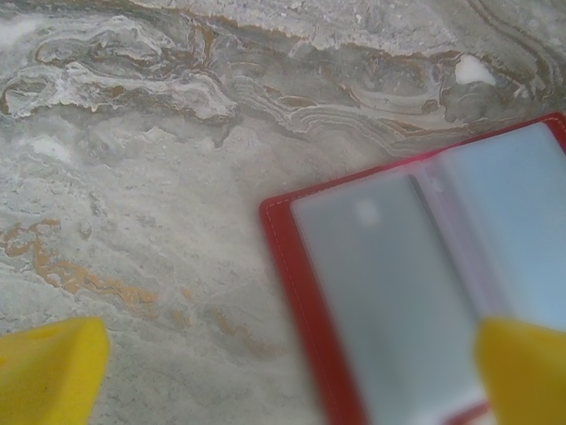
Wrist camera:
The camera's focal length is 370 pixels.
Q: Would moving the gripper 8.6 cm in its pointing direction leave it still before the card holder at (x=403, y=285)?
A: No
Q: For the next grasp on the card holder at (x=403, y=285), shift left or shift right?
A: right
